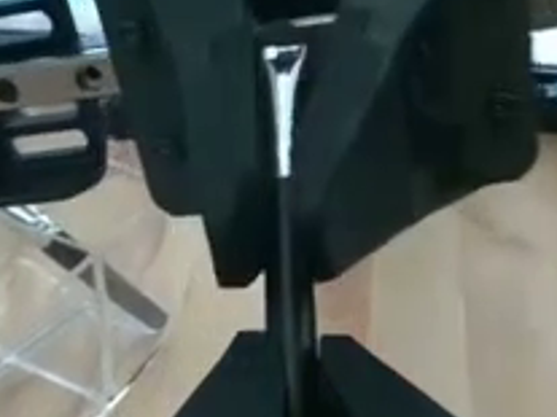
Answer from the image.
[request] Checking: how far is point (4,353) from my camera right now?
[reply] 0.381 m
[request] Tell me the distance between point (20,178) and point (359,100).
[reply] 0.113 m
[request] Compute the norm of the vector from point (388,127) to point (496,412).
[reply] 0.253 m
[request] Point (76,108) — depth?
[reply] 0.204 m
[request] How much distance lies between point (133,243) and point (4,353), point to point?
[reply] 0.101 m
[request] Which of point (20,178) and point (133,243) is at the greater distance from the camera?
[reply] point (133,243)
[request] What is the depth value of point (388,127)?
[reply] 0.138 m
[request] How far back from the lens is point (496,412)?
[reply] 0.361 m
